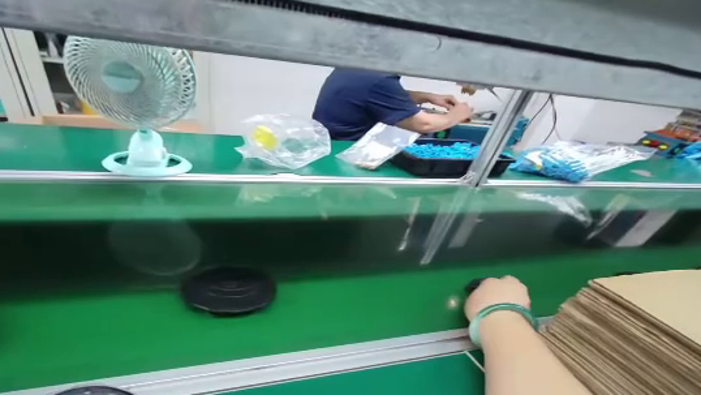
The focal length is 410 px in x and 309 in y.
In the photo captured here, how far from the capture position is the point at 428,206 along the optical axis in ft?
6.560

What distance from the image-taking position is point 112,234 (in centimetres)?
95.3

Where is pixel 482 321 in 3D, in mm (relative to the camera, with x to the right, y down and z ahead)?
(158, 194, 465)

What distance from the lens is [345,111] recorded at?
1.484m

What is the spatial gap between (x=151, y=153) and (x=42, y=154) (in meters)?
1.525

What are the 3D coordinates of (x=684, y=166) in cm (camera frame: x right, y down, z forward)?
(181.2, -18.7, 249.6)

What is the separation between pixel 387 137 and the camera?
1.227 m

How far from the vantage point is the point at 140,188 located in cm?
95.8

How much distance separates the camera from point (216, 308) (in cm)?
44.8

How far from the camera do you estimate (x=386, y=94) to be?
1.478 meters

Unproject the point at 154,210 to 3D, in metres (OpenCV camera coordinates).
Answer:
(-0.481, 0.042, 0.986)

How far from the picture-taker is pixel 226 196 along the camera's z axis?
106.4 centimetres

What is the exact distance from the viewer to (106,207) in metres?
0.955
